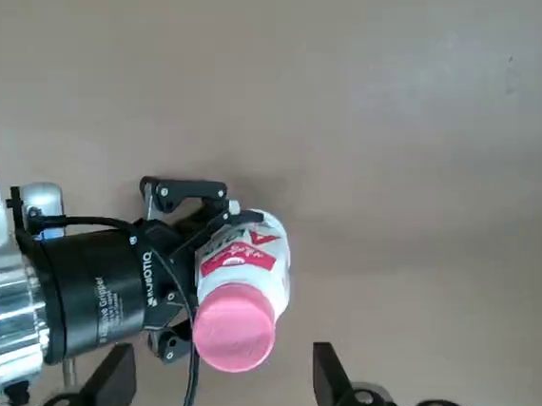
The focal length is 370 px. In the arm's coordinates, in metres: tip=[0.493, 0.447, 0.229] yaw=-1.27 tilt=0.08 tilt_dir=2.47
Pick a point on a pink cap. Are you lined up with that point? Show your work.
Pink cap: pixel (233, 332)
Where the gripper would land: (232, 328)
Gap right in the image ≈ 0.000 m
Gap up in the image ≈ -0.002 m
Image right, in the arm's axes = (cos(yaw), sin(yaw)) = (cos(-1.27), sin(-1.27)) = (0.296, -0.955)
Image up, in the arm's axes = (-sin(yaw), cos(yaw)) = (0.955, 0.296)
Move = gap right × image right + gap up × image up = 0.000 × (0.296, -0.955) + (-0.002) × (0.955, 0.296) = (-0.002, -0.001) m
Goal = tip + move = (0.493, 0.447) + (-0.002, -0.001) = (0.491, 0.446) m
Length of the move = √((-0.002)² + (-0.001)²) = 0.002 m
Lined up (within 0.02 m)? 0.002 < 0.02, so yes
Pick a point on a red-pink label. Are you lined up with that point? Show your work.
Red-pink label: pixel (238, 253)
Where the gripper would land: (232, 328)
Gap right in the image ≈ -0.002 m
Gap up in the image ≈ 0.024 m
Image right, in the arm's axes = (cos(yaw), sin(yaw)) = (cos(-1.27), sin(-1.27)) = (0.296, -0.955)
Image up, in the arm's axes = (-sin(yaw), cos(yaw)) = (0.955, 0.296)
Move = gap right × image right + gap up × image up = -0.002 × (0.296, -0.955) + 0.024 × (0.955, 0.296) = (0.022, 0.009) m
Goal = tip + move = (0.493, 0.447) + (0.022, 0.009) = (0.515, 0.456) m
Length of the move = √(0.022² + 0.009²) = 0.024 m
Lined up (within 0.02 m)? 0.024 ≥ 0.02, so no
